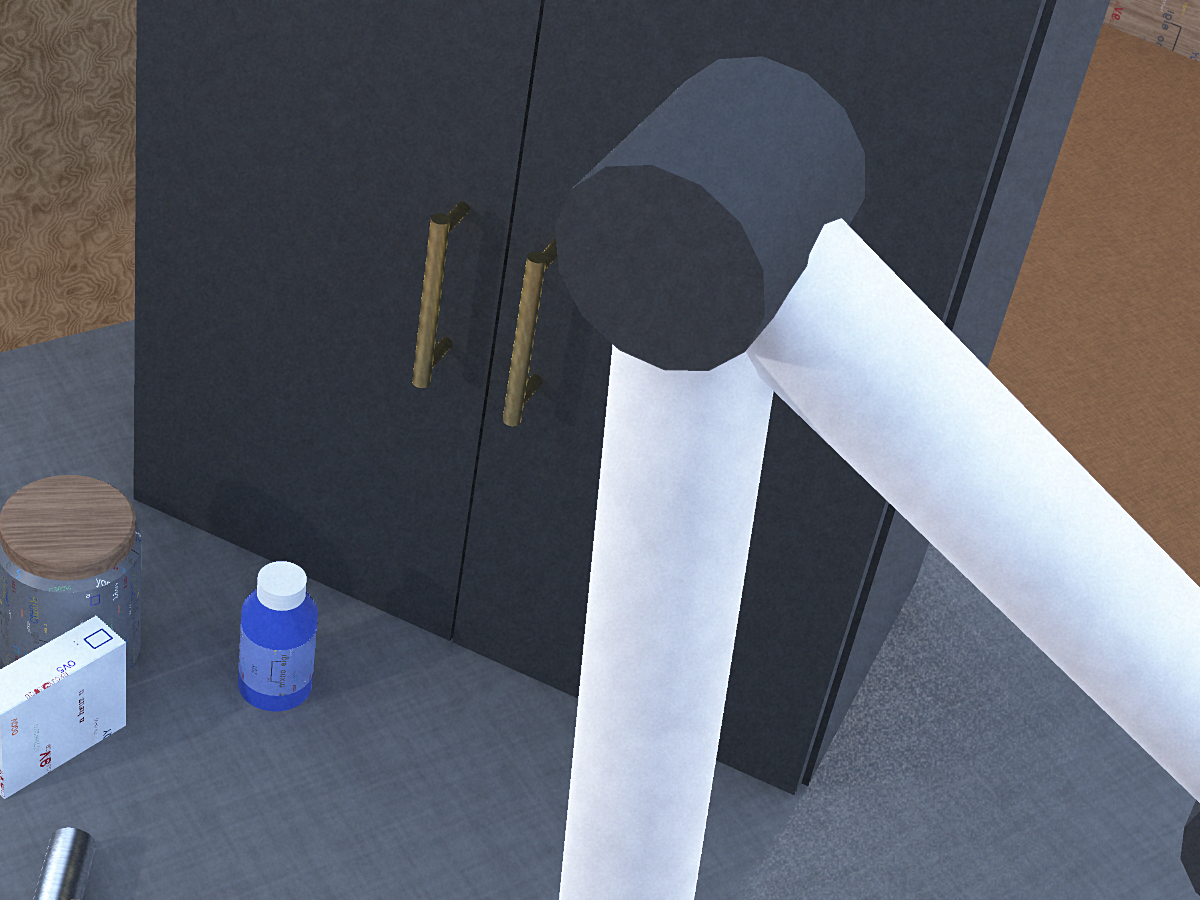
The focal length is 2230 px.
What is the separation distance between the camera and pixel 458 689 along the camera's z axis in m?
1.46

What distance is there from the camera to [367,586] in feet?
4.88

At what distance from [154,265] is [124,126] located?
13.50 inches

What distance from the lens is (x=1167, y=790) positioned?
1480 mm

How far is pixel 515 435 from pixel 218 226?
0.22 m

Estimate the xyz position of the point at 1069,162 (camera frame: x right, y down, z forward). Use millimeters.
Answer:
(728, -446, 3461)

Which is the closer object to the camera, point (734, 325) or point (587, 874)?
point (734, 325)

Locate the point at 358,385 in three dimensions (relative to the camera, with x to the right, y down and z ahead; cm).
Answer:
(-15.0, -4.0, 138.4)

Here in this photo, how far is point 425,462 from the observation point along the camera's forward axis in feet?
4.58

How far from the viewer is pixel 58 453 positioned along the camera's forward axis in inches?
61.76

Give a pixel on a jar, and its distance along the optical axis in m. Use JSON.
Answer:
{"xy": [68, 564], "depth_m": 1.330}

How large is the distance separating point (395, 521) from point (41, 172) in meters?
0.46

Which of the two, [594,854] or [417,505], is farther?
[417,505]

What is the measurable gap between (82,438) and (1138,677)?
1.02 meters

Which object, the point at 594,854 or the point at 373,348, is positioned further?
the point at 373,348

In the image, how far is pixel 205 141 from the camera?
1.32m

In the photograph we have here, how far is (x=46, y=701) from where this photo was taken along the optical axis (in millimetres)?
1316

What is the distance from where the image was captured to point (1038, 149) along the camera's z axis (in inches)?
48.71
